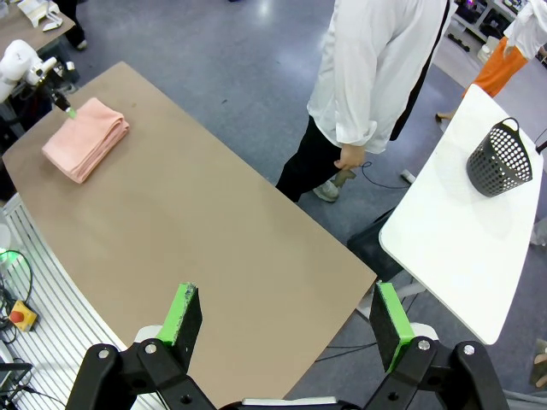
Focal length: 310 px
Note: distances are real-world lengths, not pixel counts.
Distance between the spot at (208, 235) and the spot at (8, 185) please 1568 millimeters.
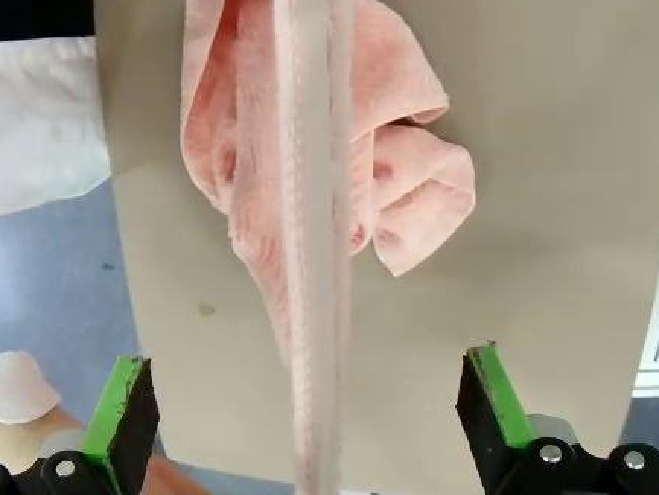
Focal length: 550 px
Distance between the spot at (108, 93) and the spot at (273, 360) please 353 millimeters.
